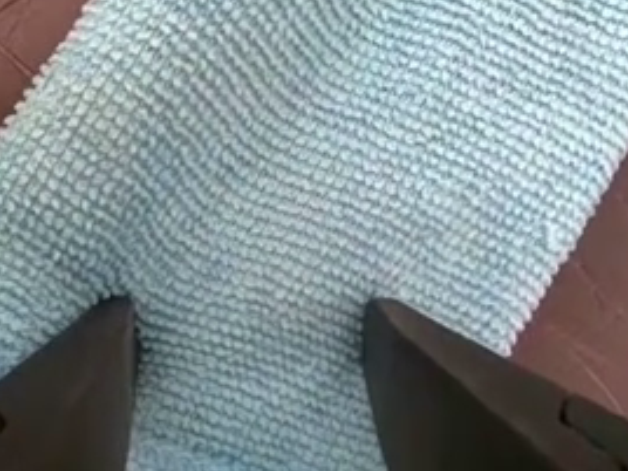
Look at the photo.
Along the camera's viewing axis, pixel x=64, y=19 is 10.2 centimetres out.
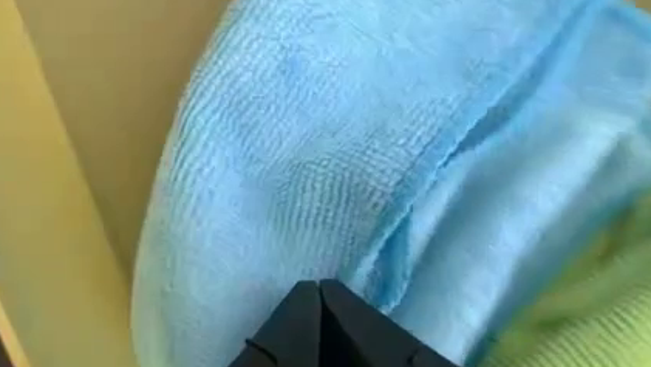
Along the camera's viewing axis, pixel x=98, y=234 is 13.2 centimetres out.
